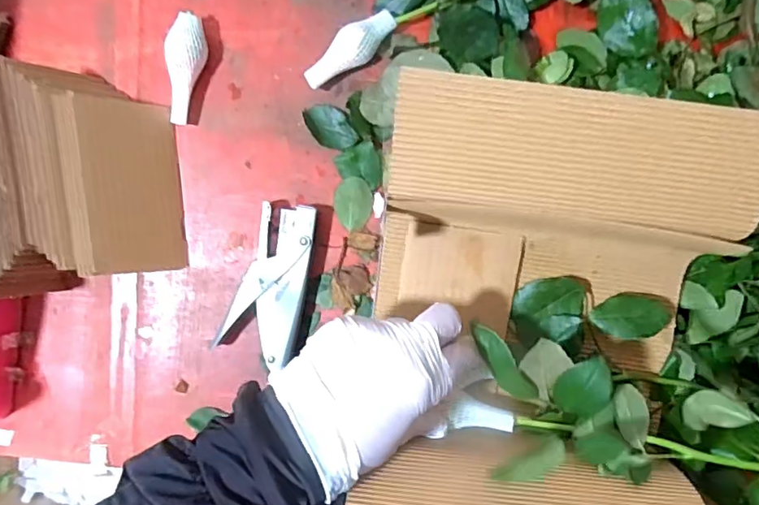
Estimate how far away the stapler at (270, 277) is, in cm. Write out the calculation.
Edges: (316, 210), (262, 361)
True size: about 14.4 cm
Size in pixels = sqrt((316 - 262)^2 + (361 - 210)^2) = 160 px
Focal length: about 540 px
Distance from the camera = focal length * true size / size in pixels = 540 * 14.4 / 160 = 48.6 cm
